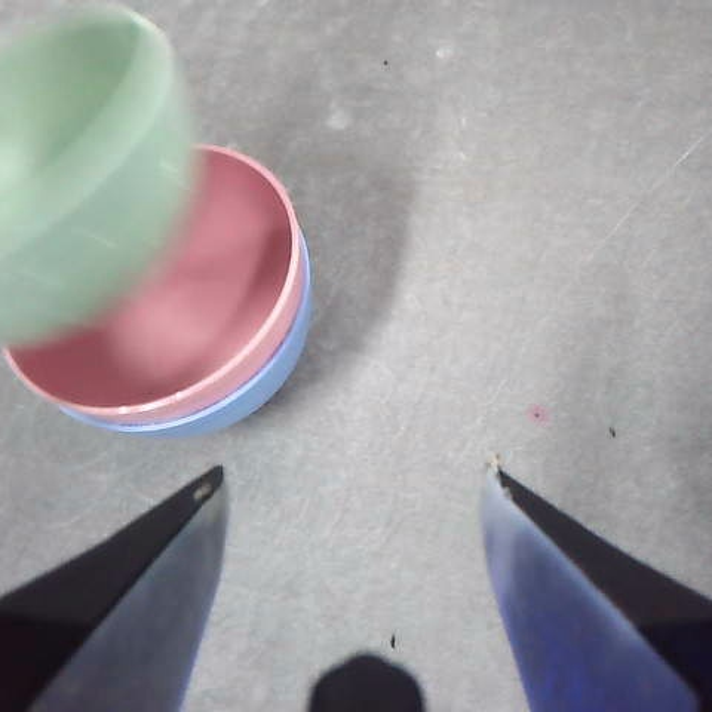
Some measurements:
Does the green bowl at (33, 186) appear on the right-hand side relative to the gripper? True or false? Answer: false
Robot, how far forward along the approach axis is the green bowl at (33, 186) from your fingertips? Tell me briefly. Answer: Something like 8 inches.
How much more forward travel do the fingers need to be level with the blue bowl at (249, 396)? Tell me briefly. Answer: Something like 6 inches.
From the wrist camera view, is the blue bowl at (249, 396) on the gripper's left side? True or false? Answer: true
